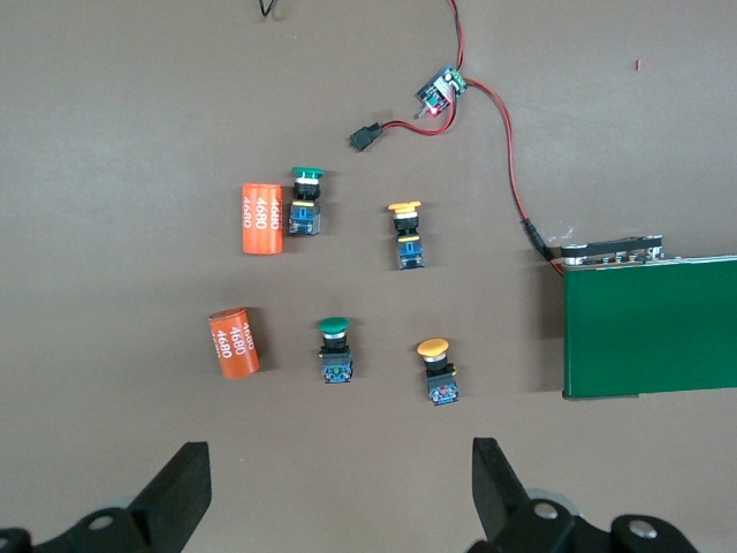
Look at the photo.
In this shot, the vertical image direction of the orange cylinder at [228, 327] with respect to the black connector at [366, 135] is down.
The horizontal direction the orange cylinder must move in the image to reach the black connector is right.
